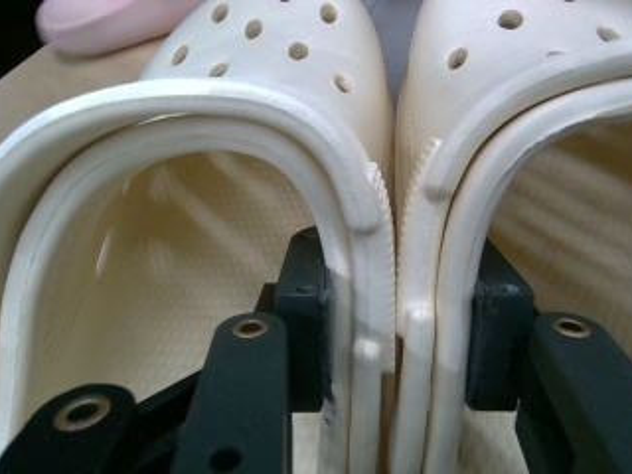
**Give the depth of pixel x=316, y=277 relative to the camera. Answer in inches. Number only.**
3.3

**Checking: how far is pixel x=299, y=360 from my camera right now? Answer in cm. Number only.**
8.0

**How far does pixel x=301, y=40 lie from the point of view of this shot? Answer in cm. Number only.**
12.2

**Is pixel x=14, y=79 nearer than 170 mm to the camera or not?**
Nope.

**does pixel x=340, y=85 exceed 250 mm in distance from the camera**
Nope.

